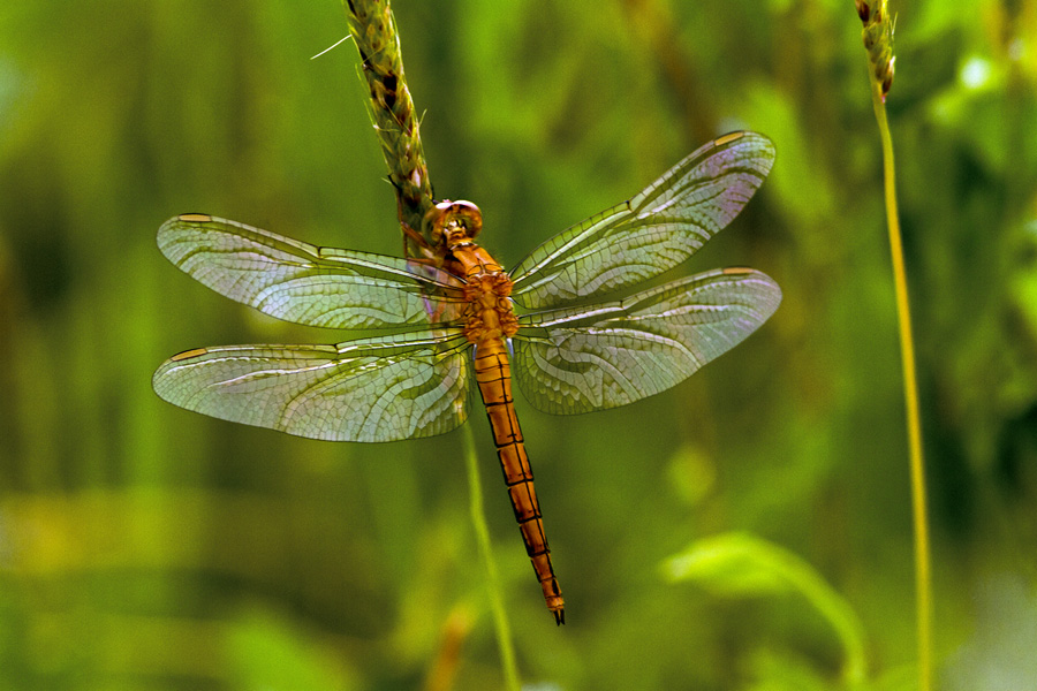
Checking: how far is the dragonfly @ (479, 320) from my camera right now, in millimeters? Approximately 103 millimeters
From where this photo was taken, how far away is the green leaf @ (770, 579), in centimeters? Approximately 12 centimeters
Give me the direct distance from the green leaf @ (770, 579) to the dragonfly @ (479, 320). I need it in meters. Approximately 0.04 meters
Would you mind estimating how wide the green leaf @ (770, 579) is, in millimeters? Approximately 6 millimeters
